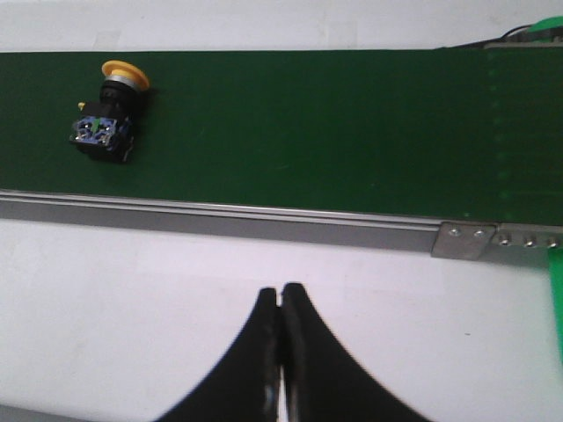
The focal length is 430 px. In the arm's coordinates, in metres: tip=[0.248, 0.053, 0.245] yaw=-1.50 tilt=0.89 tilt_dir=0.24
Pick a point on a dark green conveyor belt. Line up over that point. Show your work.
Dark green conveyor belt: pixel (442, 134)
Spot straight below the gripper: (351, 395)
Gap right in the image ≈ 0.088 m
Gap up in the image ≈ 0.160 m
Image right, in the arm's axes = (cos(yaw), sin(yaw)) = (cos(-1.50), sin(-1.50)) = (0.071, -0.997)
Image up, in the arm's axes = (-sin(yaw), cos(yaw)) = (0.997, 0.071)
Move = gap right * image right + gap up * image up = 0.088 * (0.071, -0.997) + 0.160 * (0.997, 0.071) = (0.166, -0.076) m
New position = tip + move = (0.248, 0.053) + (0.166, -0.076) = (0.414, -0.023) m
Length of the move = sqrt(0.166^2 + (-0.076)^2) = 0.183 m
Lined up already (within 0.02 m)? 0.183 >= 0.02, so no
